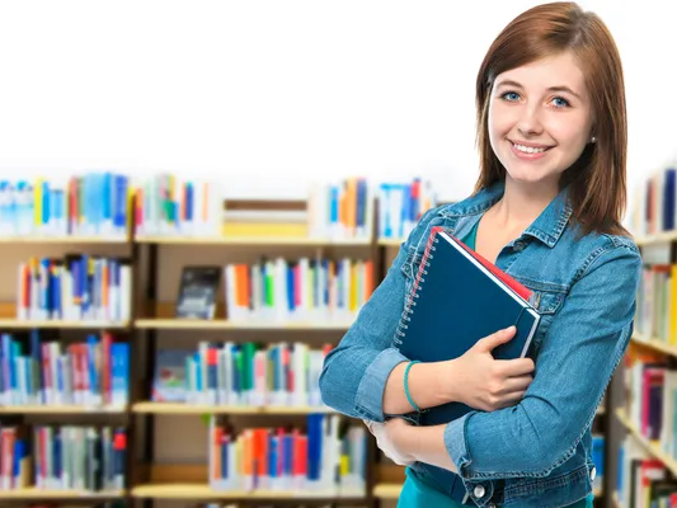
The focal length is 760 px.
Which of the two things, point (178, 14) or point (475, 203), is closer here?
point (475, 203)

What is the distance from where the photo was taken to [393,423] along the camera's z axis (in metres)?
0.97

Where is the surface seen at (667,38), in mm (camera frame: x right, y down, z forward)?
(1615, -1057, 3733)

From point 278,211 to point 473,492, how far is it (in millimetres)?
3067

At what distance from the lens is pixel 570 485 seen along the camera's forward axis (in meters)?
0.94

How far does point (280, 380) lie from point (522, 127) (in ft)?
9.08

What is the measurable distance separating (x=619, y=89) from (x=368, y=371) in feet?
1.55

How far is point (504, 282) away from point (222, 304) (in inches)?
124

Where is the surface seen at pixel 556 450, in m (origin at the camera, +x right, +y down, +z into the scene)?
(0.25, 0.22, 0.86)

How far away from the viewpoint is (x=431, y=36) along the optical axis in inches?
154

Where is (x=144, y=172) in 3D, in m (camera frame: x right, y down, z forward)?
(-1.01, -0.43, 3.95)

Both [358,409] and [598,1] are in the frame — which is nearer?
[358,409]

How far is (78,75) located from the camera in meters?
3.95

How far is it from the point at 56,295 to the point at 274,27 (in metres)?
1.73

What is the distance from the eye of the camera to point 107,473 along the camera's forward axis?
356cm

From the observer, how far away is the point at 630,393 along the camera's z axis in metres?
3.36

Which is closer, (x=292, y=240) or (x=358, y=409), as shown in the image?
(x=358, y=409)

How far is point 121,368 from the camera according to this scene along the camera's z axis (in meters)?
3.54

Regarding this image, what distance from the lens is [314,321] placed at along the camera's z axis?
3.54 metres

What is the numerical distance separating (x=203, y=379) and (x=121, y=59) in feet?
5.63

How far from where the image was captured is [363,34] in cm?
392
